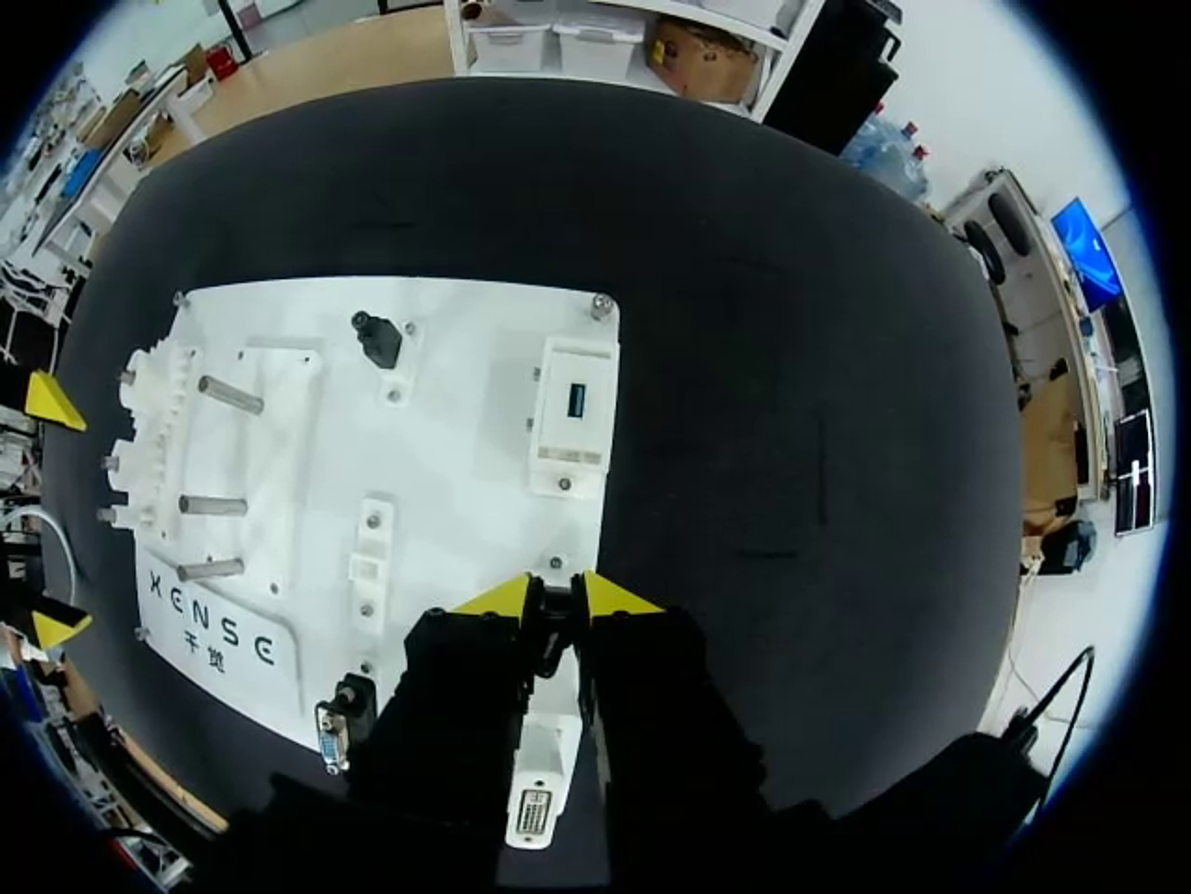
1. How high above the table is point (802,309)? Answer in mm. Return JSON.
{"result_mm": 0}
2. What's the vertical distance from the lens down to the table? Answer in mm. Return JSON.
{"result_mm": 165}
